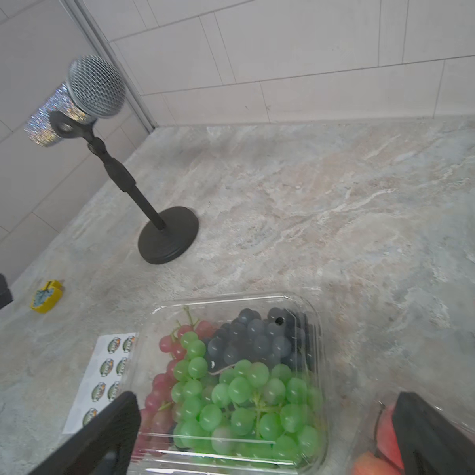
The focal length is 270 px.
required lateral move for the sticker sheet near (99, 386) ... Left
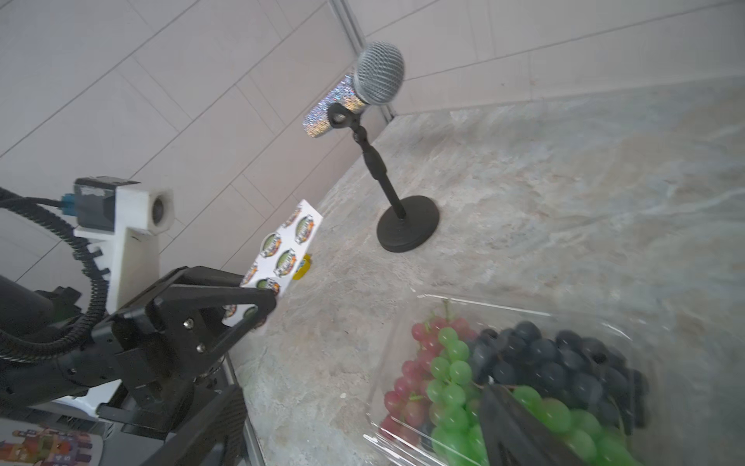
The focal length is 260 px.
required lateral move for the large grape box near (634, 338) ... Right
